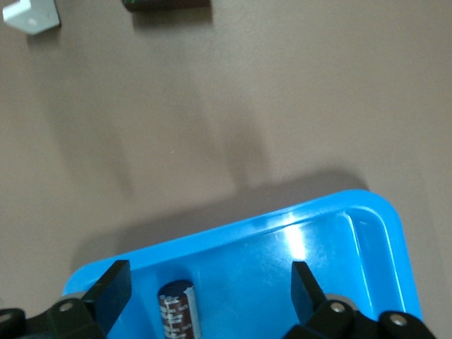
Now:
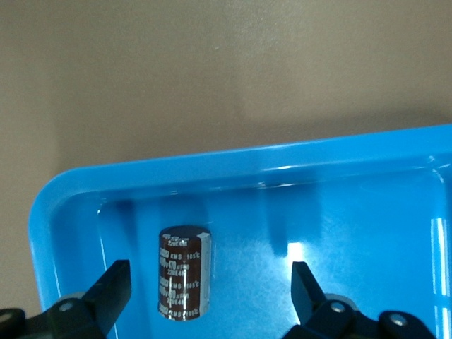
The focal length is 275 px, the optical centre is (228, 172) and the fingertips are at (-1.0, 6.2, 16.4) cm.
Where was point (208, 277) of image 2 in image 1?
[197, 317]
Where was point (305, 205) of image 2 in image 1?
[258, 252]
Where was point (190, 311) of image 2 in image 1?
out of view
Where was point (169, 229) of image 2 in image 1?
[164, 287]
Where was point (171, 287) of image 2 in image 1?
[172, 331]
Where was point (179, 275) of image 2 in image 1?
[176, 323]
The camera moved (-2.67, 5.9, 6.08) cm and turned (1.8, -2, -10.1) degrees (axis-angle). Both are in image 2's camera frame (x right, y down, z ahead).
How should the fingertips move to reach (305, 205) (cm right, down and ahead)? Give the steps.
In image 1: (258, 252)
Lens distortion: small
With the camera's turn undone = (258, 252) rotated by (-1.8, 2, 10.1) degrees = (253, 267)
Parallax in y = 267 - 205 = 62 px
Pixels from centre = 267 - 172 = 95 px
Depth = (focal length * move down - pixels from centre * move ahead) / parallax = (275 * 5.9 - 95 * 6.08) / 62 = (1622.5 - 577.6) / 62 = 1044.9 / 62 = 16.9 cm
Right of the camera = (x - centre x) * depth / focal length = (305 - 228) * 16.9 / 275 = 4.7 cm
Down from the camera = (y - centre y) * depth / focal length = (205 - 172) * 16.9 / 275 = 2.0 cm
Offset = (right, down, depth) - fingertips = (4.7, 2.0, 16.9) - (-1.0, 6.2, 16.4) = (5.7, -4.2, 0.5) cm
If I closed now, would that point be between the fingertips? no
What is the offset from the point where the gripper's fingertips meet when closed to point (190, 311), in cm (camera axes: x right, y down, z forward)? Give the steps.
In image 1: out of view, so can't triangulate
Depth by eye ≈ 15.1 cm
Right of the camera = (x - centre x) * depth / focal length = (190 - 228) * 15.1 / 275 = -2.1 cm
Down from the camera = (y - centre y) * depth / focal length = (311 - 172) * 15.1 / 275 = 7.6 cm
Offset = (right, down, depth) - fingertips = (-2.1, 7.6, 15.1) - (-1.0, 6.2, 16.4) = (-1.1, 1.4, -1.3) cm
If I closed now, would that point be between the fingertips? maybe
